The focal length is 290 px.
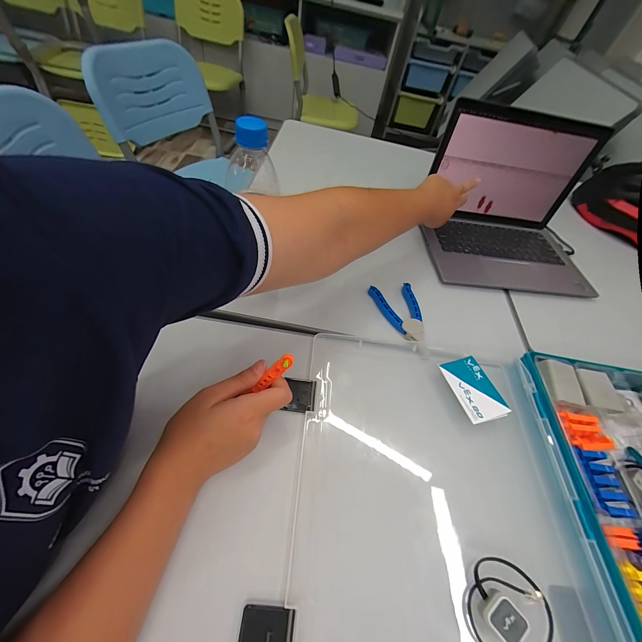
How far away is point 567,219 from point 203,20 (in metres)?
2.031

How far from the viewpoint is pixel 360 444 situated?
0.303 metres

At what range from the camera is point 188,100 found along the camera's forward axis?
0.964 meters

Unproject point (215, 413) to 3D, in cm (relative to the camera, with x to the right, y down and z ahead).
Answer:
(-9.0, 7.9, 24.5)

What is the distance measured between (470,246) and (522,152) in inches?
7.05

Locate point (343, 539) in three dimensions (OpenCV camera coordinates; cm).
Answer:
(2.0, 19.6, 25.7)

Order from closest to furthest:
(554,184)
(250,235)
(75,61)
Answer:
(250,235) < (554,184) < (75,61)

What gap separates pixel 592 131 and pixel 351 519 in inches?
27.13

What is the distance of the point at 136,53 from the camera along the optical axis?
2.711 ft

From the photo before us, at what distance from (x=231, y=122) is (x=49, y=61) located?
933mm

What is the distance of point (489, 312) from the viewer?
46.9cm

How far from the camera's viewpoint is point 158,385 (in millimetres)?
317

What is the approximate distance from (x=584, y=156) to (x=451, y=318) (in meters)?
0.383

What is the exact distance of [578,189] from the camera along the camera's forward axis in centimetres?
68.2

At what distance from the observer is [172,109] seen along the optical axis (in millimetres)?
951

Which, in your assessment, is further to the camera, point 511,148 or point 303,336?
point 511,148

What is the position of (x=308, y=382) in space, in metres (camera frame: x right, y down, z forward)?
(-0.014, 0.072, 0.338)

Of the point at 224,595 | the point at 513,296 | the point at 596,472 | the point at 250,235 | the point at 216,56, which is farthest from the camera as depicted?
the point at 216,56

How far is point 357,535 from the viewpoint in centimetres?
25.9

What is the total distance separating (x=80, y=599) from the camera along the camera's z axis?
0.176 meters

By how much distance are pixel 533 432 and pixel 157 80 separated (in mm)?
1283

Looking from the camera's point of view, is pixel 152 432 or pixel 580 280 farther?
pixel 580 280

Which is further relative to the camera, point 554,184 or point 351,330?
point 554,184
